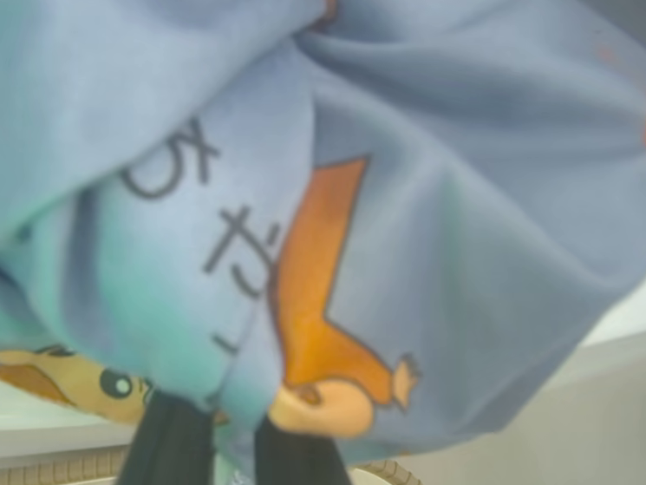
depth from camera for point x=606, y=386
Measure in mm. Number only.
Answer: 564
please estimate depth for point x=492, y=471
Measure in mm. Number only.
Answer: 444
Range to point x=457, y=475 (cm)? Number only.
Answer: 42.6
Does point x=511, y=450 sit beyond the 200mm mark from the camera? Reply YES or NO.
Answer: YES
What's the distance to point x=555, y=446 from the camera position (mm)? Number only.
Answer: 489
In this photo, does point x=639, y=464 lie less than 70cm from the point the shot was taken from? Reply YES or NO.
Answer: YES
